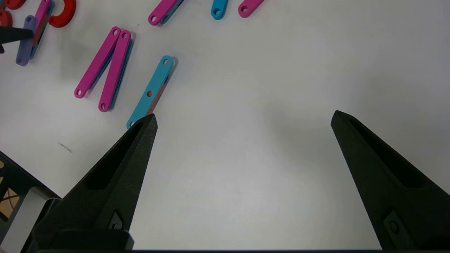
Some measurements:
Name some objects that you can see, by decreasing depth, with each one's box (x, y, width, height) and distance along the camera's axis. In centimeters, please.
red curved plastic piece: [49, 0, 27, 28]; 39.4 cm
blue plastic strip: [16, 15, 21, 51]; 38.8 cm
pink plastic strip: [74, 27, 47, 71]; 35.4 cm
pink plastic strip: [98, 30, 33, 82]; 34.3 cm
blue plastic strip: [127, 56, 47, 73]; 31.8 cm

